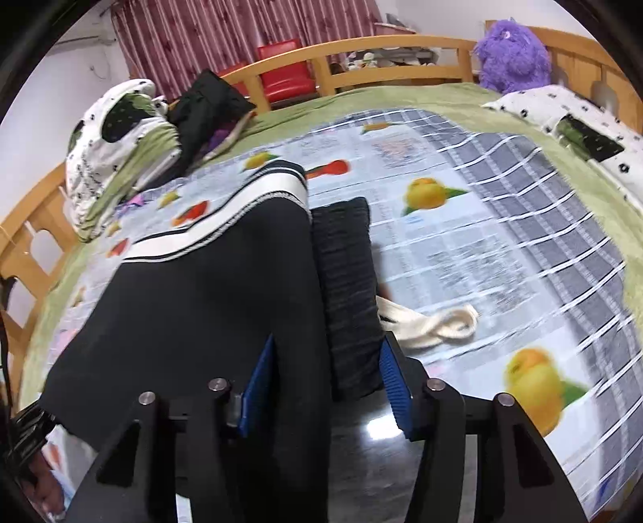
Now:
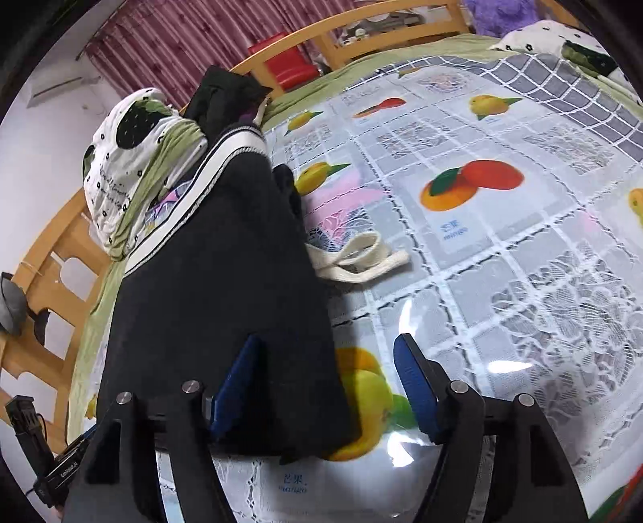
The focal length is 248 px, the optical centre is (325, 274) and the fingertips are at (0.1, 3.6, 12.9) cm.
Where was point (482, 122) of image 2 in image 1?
[403, 220]
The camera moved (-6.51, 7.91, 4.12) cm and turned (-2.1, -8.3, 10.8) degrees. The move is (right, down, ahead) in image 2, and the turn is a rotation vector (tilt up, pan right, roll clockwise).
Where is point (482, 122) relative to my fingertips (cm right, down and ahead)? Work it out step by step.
Match in image 1: (403, 220)
Lens distortion: too large to triangulate
Depth by eye: about 18.7 cm
Right of the camera: about 16.6 cm
Down from the camera: about -16.1 cm
Offset = (right, down, depth) - fingertips = (16.6, -16.1, 18.7) - (0.1, 3.6, 12.9) = (16.5, -19.7, 5.8) cm
Between the fingers? no
